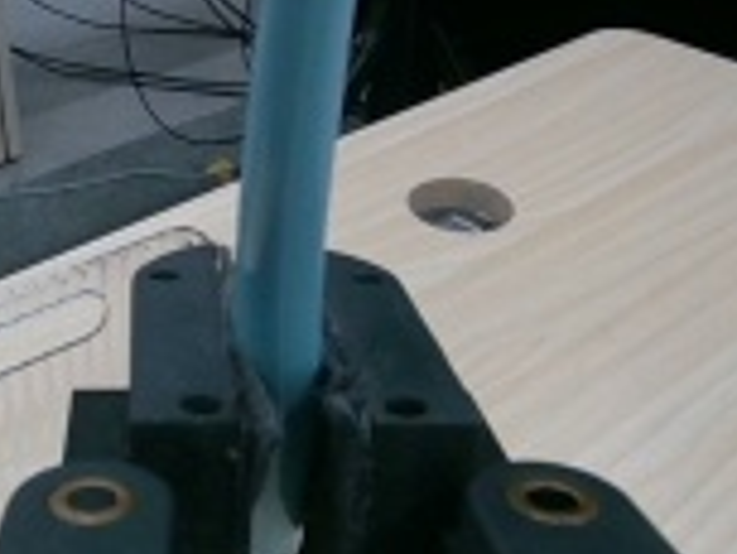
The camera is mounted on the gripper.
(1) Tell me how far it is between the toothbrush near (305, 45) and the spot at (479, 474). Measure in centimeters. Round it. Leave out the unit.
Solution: 3
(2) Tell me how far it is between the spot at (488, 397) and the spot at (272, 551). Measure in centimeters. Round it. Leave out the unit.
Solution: 31
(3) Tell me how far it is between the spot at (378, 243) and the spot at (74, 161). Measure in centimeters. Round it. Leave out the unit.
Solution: 143
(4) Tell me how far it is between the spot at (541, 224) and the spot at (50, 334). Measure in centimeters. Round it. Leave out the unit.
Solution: 30
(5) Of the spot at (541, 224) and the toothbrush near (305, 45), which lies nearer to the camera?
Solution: toothbrush near (305, 45)
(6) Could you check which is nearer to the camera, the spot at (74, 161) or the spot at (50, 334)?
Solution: spot at (50, 334)
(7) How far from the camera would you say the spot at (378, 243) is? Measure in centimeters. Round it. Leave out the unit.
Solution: 48
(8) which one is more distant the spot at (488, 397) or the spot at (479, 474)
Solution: spot at (488, 397)
